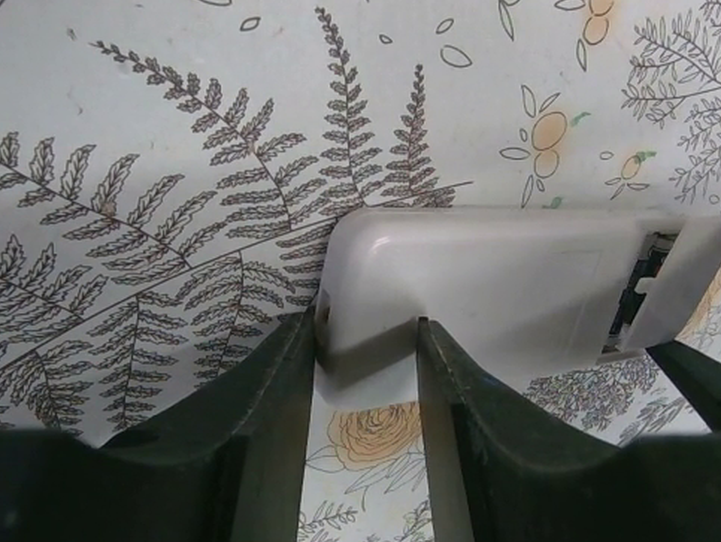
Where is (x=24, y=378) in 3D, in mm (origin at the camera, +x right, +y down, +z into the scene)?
(-71, 23, 125)

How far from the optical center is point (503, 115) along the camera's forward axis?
0.154 metres

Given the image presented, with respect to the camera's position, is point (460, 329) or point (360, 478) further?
point (360, 478)

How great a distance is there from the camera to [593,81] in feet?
0.535

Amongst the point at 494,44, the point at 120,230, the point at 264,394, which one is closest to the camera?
the point at 264,394

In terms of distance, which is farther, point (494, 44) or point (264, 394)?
point (494, 44)

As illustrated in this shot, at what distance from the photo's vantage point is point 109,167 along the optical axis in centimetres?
11.4

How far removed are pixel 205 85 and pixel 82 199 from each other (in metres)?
0.033

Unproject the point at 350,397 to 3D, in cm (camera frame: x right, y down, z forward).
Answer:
(-0.3, 3.3, 15.6)

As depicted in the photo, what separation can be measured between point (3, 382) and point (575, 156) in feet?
0.521

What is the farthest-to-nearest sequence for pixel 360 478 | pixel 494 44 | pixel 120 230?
1. pixel 360 478
2. pixel 494 44
3. pixel 120 230

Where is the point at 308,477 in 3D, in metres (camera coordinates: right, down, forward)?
(-0.016, 0.063, 0.180)

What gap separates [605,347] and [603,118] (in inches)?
3.01

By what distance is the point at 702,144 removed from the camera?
0.658 ft

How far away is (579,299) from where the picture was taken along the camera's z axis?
176 mm

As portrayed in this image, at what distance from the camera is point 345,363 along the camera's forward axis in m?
0.147

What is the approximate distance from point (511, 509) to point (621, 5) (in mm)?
153

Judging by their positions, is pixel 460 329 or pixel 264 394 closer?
pixel 264 394

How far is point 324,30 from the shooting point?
0.399 ft

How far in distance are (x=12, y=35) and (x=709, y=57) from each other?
19.3 cm

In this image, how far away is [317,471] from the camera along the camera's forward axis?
181 mm

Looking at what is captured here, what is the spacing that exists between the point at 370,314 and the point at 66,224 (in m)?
0.069

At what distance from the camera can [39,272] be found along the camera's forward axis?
0.383ft
